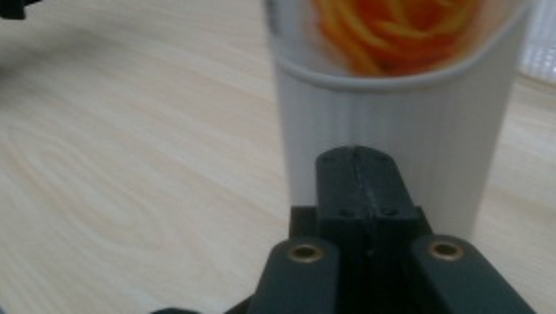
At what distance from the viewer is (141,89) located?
0.336m

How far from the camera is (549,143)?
0.242 metres

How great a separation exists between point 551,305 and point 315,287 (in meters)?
0.154

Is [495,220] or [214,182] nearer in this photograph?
[495,220]

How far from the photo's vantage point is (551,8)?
25.7 cm

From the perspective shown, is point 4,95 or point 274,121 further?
point 4,95

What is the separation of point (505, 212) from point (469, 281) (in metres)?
0.168

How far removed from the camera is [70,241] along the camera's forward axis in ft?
0.734

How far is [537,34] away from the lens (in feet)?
0.894

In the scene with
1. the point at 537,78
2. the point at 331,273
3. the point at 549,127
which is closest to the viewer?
the point at 331,273

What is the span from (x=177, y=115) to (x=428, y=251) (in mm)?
256

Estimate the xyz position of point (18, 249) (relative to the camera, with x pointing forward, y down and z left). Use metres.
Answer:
(0.223, 0.046, 0.128)

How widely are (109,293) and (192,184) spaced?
7.2 cm

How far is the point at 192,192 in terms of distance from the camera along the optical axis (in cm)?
24.2

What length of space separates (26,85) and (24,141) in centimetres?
8.3

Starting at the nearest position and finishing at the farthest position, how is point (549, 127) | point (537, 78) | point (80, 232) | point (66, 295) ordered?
1. point (66, 295)
2. point (80, 232)
3. point (549, 127)
4. point (537, 78)

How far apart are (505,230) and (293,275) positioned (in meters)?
0.171

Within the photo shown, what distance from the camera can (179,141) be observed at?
0.919 feet

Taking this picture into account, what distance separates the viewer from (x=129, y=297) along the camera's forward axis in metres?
0.195

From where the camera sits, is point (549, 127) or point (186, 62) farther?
point (186, 62)

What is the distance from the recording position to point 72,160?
0.276m

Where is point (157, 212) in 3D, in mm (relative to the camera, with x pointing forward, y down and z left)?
(233, 29, 63)

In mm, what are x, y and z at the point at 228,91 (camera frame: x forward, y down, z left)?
(322, -48, 36)
